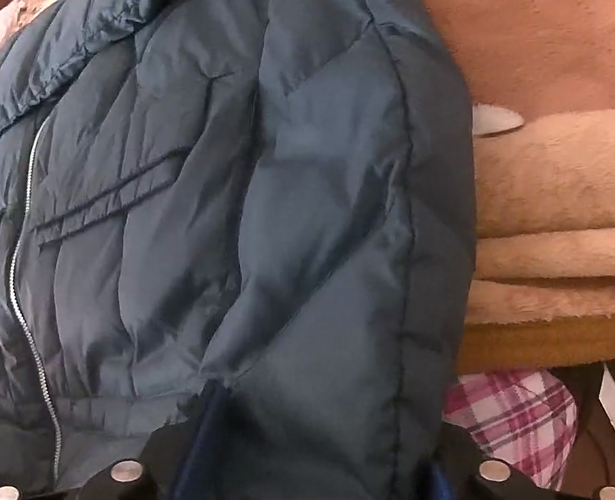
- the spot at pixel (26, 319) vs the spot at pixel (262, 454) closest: The spot at pixel (262, 454)
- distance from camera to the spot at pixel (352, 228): 11.9 centimeters
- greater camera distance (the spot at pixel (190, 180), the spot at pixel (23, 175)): The spot at pixel (23, 175)
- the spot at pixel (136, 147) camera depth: 20.7 centimeters
